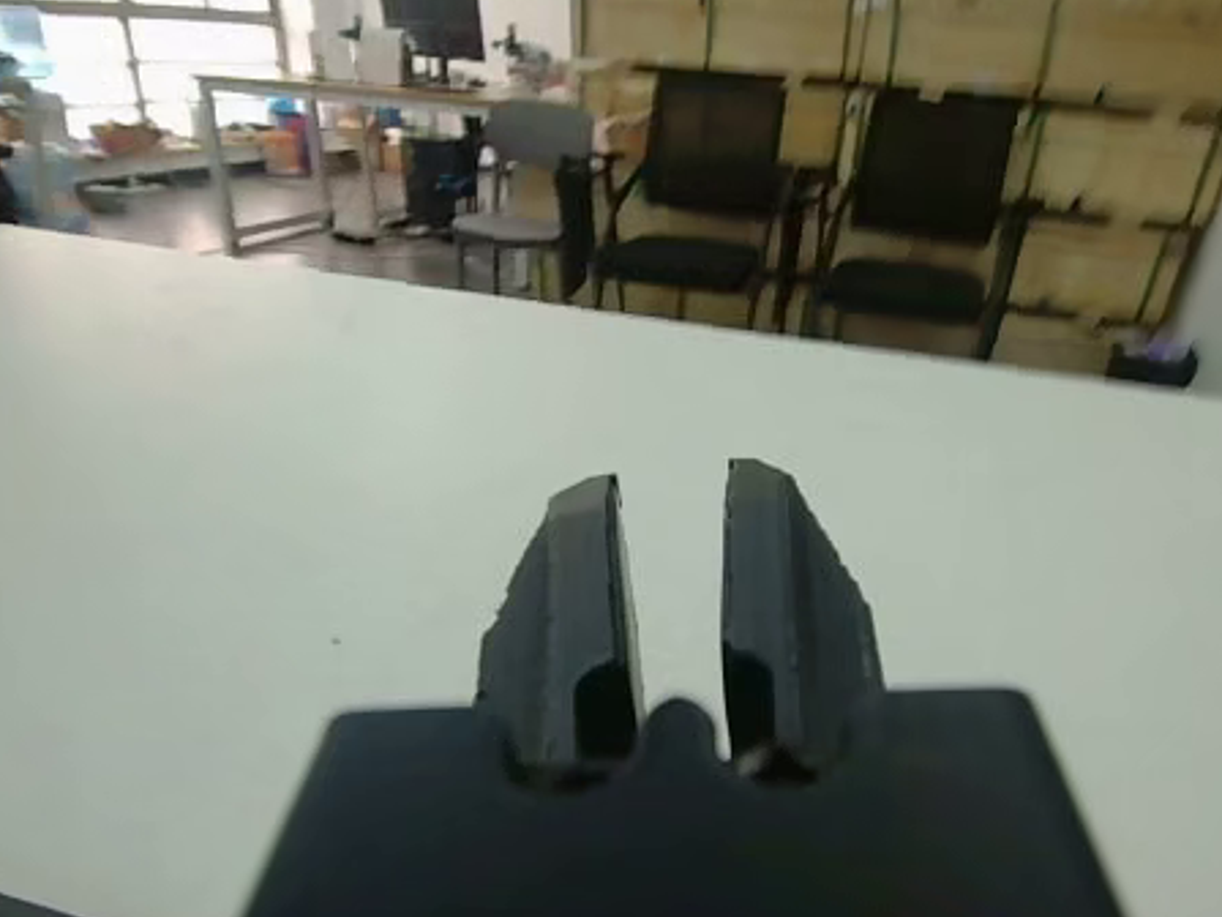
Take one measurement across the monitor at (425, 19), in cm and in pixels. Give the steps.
Real size ≈ 39.5 cm
Opposite edges: (385, 19), (478, 19)
Size in the image = 478 - 385 = 93 px
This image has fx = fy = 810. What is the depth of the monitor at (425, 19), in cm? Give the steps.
Distance from the camera = focal length × real size / size in the image = 810 × 39.5 / 93 = 344.0 cm
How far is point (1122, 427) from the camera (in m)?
0.49
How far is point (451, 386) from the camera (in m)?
0.48
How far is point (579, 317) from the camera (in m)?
0.61
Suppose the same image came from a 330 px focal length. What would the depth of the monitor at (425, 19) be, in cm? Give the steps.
Distance from the camera = focal length × real size / size in the image = 330 × 39.5 / 93 = 140.2 cm
